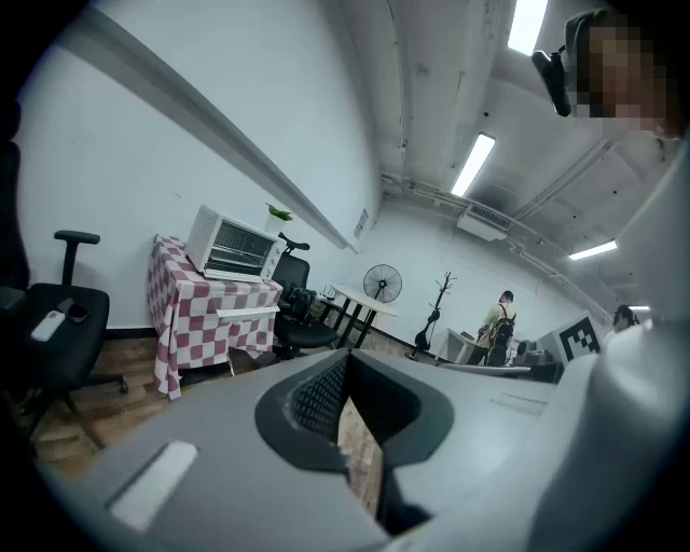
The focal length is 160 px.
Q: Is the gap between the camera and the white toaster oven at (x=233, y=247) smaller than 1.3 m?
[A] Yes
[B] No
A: A
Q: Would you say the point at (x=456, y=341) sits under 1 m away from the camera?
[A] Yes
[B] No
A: B
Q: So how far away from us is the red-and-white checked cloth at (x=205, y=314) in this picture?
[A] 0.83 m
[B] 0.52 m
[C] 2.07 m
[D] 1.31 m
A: B
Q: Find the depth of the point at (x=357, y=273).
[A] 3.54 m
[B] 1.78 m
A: A
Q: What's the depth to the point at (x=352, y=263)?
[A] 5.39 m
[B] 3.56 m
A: B
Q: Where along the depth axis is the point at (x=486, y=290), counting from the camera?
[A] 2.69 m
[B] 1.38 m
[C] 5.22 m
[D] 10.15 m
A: A
